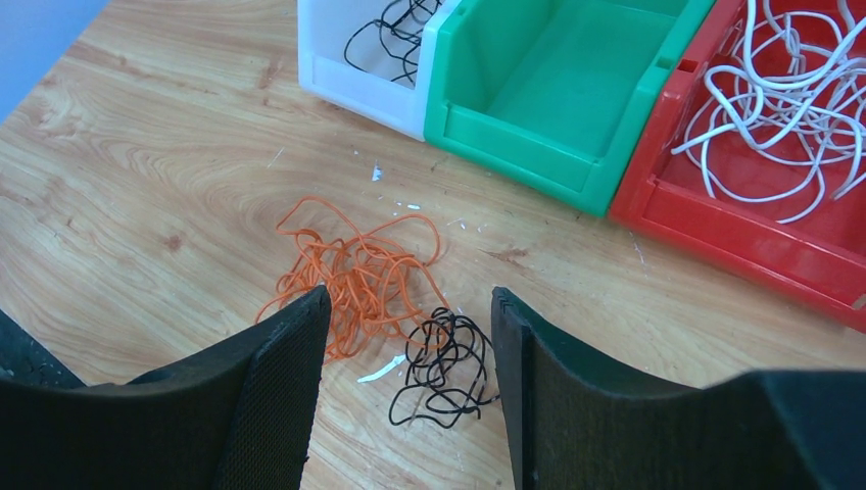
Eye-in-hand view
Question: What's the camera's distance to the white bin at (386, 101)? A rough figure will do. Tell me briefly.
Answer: Close to 29 cm.

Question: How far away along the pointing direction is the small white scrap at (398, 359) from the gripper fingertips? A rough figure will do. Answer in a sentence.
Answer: It's 3 cm.

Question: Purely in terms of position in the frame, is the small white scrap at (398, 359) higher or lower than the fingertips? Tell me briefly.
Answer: The small white scrap at (398, 359) is lower in the frame.

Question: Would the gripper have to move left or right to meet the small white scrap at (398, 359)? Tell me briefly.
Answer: Easy: left.

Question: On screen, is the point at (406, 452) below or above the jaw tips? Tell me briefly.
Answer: In the photo, the point at (406, 452) is below the jaw tips.

